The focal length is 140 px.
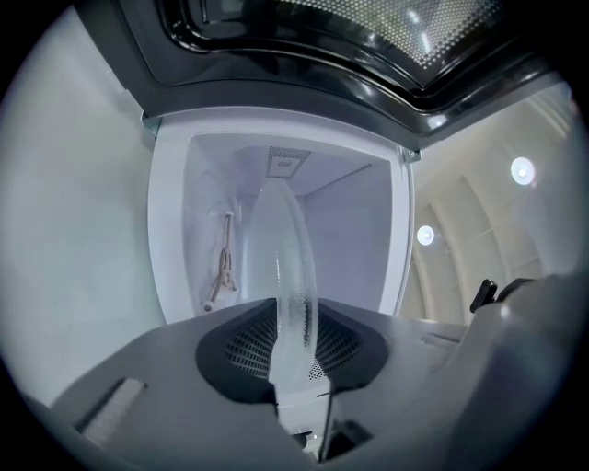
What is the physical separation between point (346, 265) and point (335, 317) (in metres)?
0.132

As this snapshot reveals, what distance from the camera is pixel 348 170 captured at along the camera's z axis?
15.7 cm

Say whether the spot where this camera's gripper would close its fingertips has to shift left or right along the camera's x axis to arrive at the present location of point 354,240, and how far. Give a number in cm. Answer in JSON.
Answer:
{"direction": "right", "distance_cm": 7.8}

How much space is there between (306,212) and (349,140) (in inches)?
10.05

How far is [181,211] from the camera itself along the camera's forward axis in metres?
0.081

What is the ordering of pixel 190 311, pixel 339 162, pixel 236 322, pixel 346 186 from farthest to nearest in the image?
pixel 346 186
pixel 339 162
pixel 190 311
pixel 236 322

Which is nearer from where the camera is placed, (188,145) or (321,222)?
(188,145)

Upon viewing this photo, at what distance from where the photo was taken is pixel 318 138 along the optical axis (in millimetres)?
94

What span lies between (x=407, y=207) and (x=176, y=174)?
20.6cm

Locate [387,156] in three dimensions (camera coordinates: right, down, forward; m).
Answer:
(0.095, -0.077, 0.110)

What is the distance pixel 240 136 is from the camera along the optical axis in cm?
8.5

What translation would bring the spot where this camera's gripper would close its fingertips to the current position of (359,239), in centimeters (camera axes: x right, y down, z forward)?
(7.9, -4.7, 5.6)

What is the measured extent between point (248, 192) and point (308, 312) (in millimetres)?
285

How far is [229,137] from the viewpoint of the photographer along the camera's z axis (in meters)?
0.084

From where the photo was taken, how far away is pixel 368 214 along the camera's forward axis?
0.150 metres

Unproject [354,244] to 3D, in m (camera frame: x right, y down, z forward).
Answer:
(0.086, 0.013, 0.176)

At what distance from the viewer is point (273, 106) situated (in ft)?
0.234

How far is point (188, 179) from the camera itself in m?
0.083

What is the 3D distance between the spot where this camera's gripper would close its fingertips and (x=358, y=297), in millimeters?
98

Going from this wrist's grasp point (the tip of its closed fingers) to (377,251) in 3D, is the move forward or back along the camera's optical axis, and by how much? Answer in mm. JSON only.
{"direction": "forward", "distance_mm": 24}

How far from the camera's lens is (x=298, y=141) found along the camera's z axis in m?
0.095

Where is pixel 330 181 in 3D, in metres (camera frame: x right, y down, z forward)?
(0.065, -0.087, 0.214)

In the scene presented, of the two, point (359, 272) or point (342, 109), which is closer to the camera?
point (342, 109)

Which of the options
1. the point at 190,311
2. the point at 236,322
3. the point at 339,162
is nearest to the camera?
the point at 236,322

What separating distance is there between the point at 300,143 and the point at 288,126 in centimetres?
1.7

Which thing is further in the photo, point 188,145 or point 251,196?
point 251,196

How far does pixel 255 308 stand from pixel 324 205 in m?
0.224
